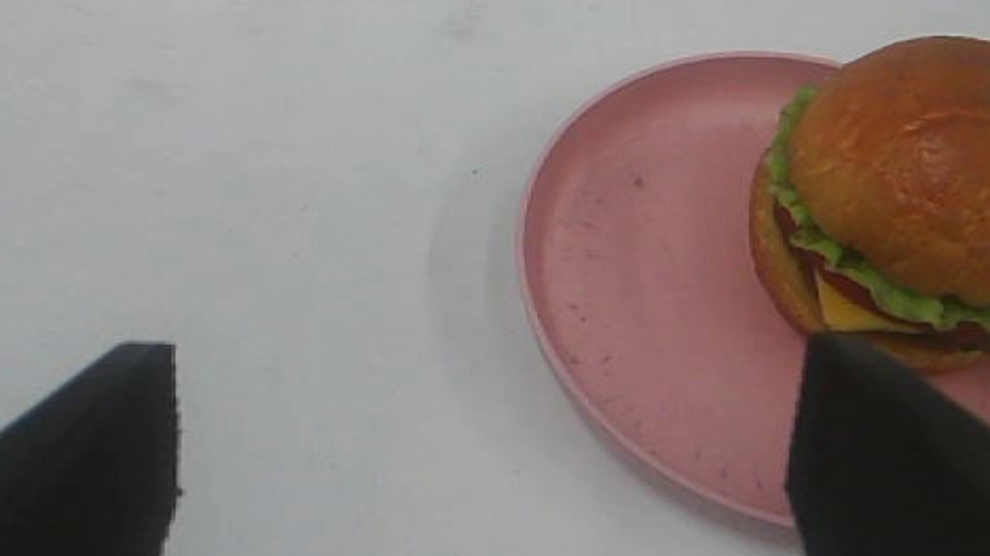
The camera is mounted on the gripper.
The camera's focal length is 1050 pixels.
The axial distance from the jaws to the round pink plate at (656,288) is 25.9 centimeters.
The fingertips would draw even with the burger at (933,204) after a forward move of 20.8 centimeters.
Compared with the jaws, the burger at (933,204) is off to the right.
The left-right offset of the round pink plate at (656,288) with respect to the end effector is 7.1 centimeters right.
